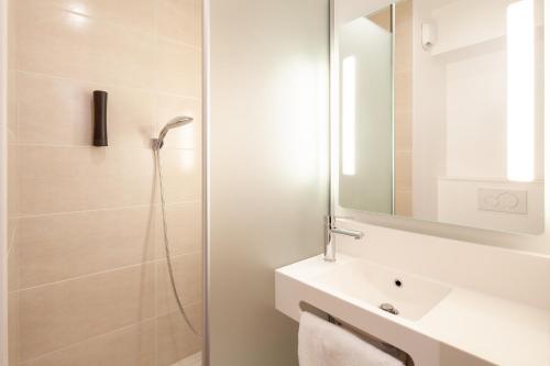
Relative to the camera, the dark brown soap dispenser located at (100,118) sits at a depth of 118 cm.
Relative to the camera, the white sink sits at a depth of 101 cm.
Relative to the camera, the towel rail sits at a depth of 90 cm.
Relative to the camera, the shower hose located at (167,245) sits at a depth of 143 cm.
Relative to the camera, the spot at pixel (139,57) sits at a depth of 131 cm.
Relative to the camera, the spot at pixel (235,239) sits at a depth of 92 cm.
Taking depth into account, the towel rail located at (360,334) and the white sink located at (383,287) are 17 cm apart.
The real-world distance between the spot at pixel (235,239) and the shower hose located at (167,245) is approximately 63 cm.
